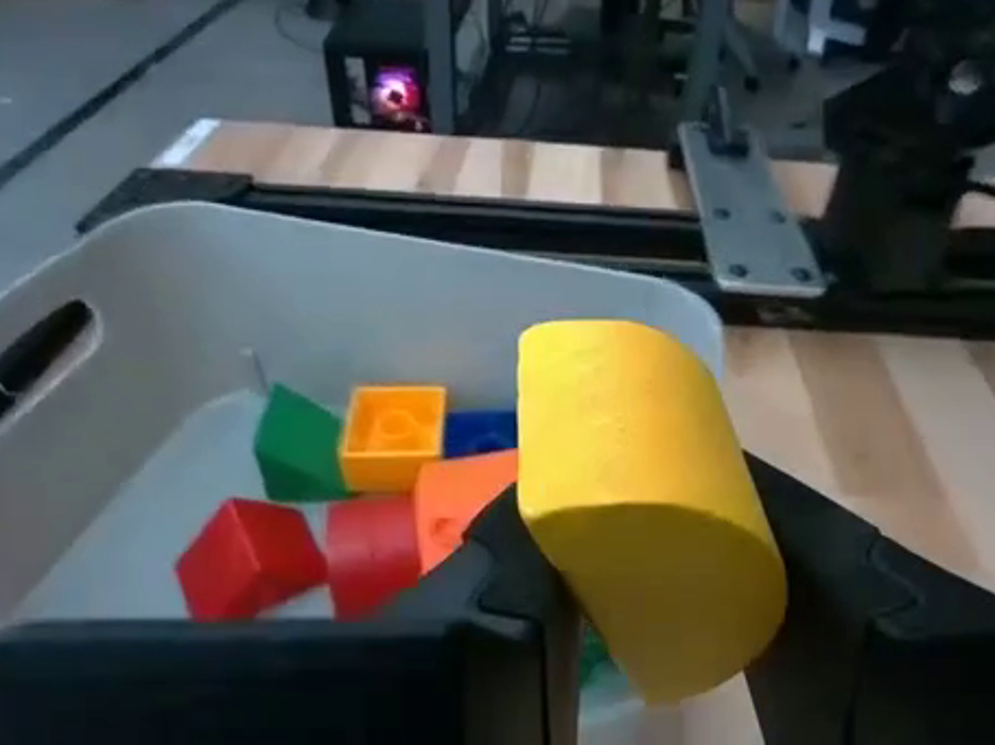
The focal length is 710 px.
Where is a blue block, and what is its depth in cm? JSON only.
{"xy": [480, 431], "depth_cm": 24.0}
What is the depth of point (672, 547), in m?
0.071
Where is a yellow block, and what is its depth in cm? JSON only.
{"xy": [635, 490], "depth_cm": 7.0}
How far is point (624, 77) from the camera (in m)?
2.436
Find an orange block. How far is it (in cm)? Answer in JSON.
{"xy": [460, 483], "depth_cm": 21.0}
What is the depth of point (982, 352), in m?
0.344
